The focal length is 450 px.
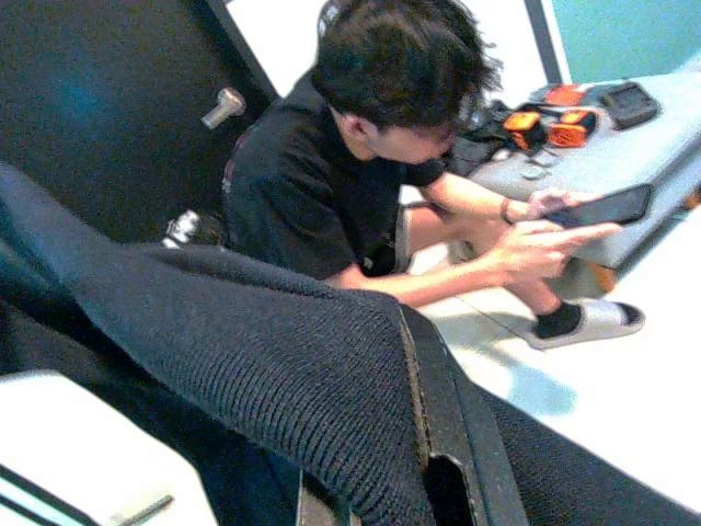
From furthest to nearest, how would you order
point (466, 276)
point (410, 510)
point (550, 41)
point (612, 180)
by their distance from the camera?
1. point (550, 41)
2. point (612, 180)
3. point (466, 276)
4. point (410, 510)

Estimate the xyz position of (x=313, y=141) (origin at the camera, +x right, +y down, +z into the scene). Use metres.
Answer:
(-0.056, -0.177, 0.690)

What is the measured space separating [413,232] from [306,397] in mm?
950

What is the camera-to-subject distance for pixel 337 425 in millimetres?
65

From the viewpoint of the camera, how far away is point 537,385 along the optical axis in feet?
3.501

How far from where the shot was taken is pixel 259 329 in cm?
8.0

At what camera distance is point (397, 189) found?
864mm

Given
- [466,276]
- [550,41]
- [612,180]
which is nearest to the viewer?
[466,276]

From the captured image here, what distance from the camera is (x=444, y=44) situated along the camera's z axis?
536 mm

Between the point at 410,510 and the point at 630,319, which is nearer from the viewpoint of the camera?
the point at 410,510

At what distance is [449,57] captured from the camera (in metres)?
0.540

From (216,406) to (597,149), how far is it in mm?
1191

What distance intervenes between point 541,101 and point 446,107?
3.200 feet

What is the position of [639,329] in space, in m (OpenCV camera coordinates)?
(0.678, 0.172, 1.037)

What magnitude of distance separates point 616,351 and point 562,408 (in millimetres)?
189

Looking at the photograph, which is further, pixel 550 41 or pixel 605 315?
pixel 550 41

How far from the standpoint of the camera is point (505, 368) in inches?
45.40

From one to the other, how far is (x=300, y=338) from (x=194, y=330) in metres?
0.022

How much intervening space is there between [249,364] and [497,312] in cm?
132.7

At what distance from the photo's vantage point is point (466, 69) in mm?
555

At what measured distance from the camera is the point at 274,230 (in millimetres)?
690

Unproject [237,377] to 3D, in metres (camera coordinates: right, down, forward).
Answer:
(-0.018, 0.020, 0.072)

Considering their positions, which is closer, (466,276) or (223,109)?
(466,276)
